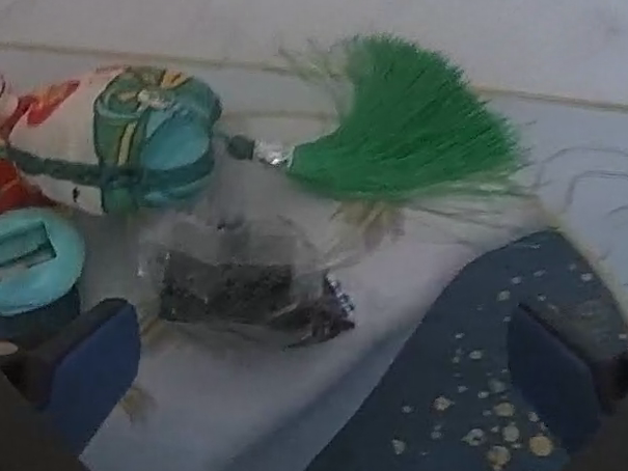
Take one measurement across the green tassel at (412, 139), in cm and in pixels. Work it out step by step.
Real span ~ 6.3 cm
Opposite edges: (343, 107), (506, 183)
Span in the image = sqrt((506 - 343)**2 + (183 - 107)**2) = 180 px
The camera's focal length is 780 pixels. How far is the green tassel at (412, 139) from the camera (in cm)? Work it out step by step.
Depth = focal length * real span / span in the image = 780 * 6.3 / 180 = 27.3 cm
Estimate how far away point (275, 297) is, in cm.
18.9
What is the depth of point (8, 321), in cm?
22.7
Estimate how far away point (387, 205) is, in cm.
24.9
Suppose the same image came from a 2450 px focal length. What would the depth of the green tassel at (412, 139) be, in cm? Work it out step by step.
Depth = focal length * real span / span in the image = 2450 * 6.3 / 180 = 85.8 cm
